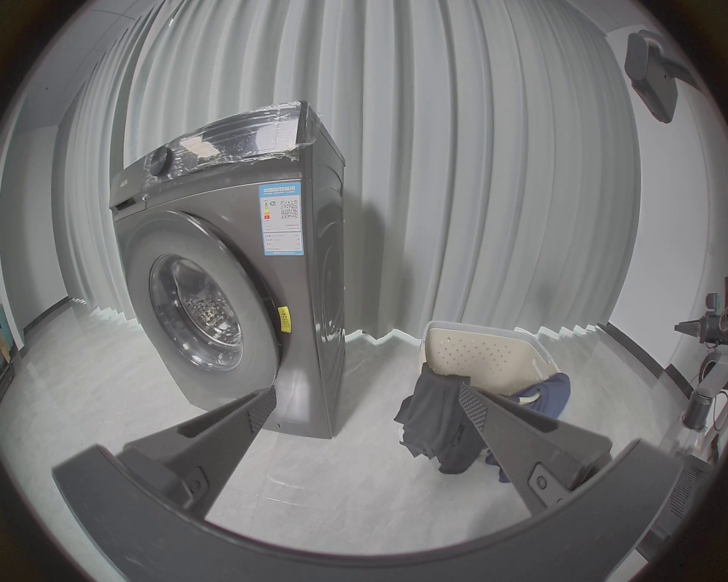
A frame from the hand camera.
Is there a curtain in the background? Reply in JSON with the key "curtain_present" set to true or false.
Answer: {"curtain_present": true}
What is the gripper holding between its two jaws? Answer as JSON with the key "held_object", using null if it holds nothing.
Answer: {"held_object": null}
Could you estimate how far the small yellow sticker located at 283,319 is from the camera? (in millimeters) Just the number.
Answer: 350
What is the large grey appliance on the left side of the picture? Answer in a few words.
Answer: A front-loading washing machine
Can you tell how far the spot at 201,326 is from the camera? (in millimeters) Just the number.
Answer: 482
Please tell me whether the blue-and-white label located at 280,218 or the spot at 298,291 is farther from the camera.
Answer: spot at 298,291
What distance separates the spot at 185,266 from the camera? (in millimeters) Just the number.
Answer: 376
